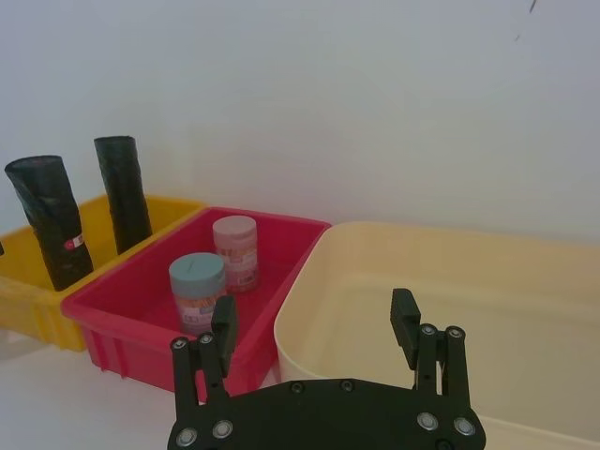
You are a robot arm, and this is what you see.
distance from camera to the point at x=473, y=111 (cm) = 39.0
the point at x=58, y=434 z distance from camera (cm) = 27.7
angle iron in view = No.
the garbage bag at x=47, y=220 depth (from camera) (cm) = 35.4
